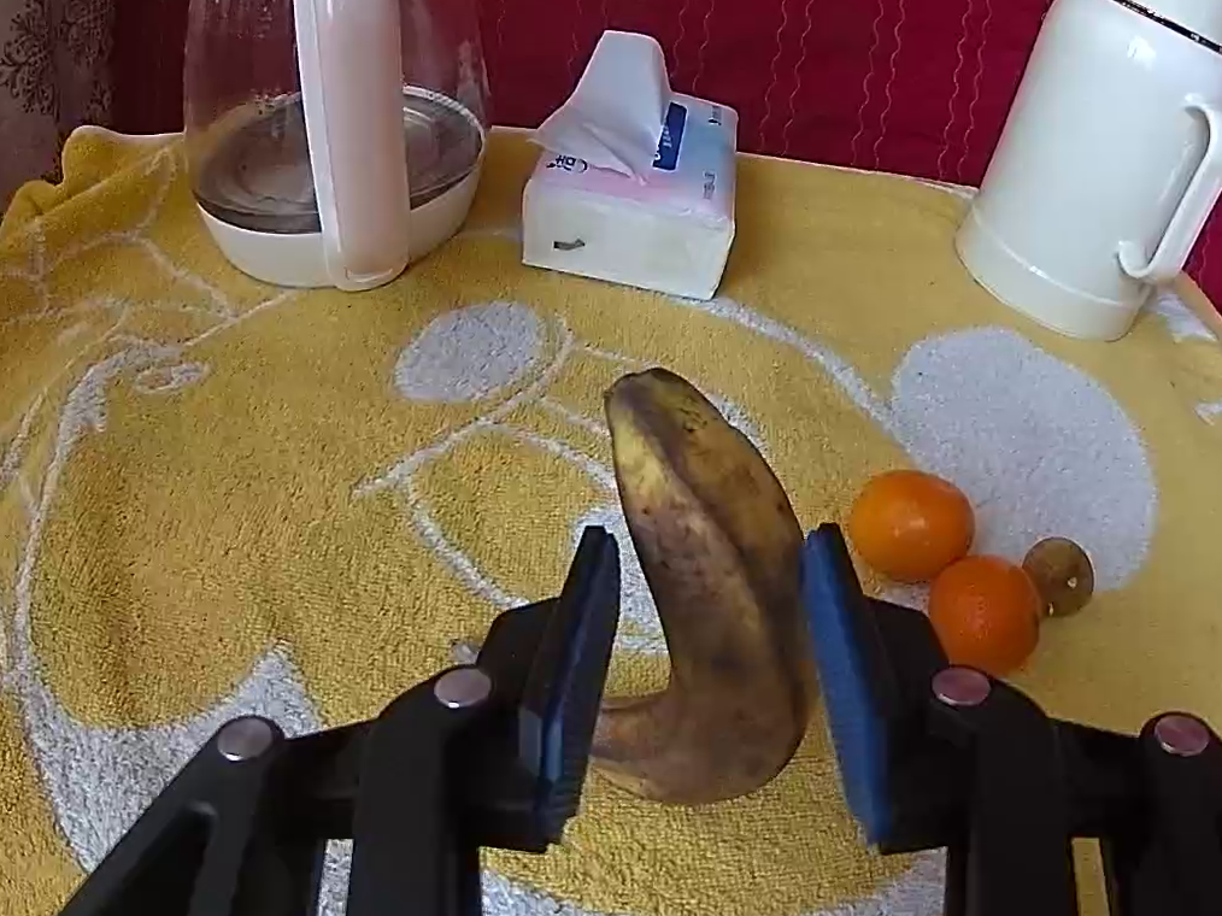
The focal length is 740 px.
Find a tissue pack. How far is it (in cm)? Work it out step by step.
Location: (661, 227)
Endpoints: (538, 166), (733, 205)
Apparent size = √((733 − 538)² + (205 − 166)²) = 199 px
Actual size ≈ 8.7 cm
Depth = focal length × actual size / apparent size = 740 × 8.7 / 199 = 32.4 cm
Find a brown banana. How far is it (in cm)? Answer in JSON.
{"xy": [715, 532], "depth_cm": 11.6}
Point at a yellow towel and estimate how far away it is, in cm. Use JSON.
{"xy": [139, 494], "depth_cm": 18.9}
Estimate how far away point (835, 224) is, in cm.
41.5
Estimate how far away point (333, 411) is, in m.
0.239
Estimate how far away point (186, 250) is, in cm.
29.6
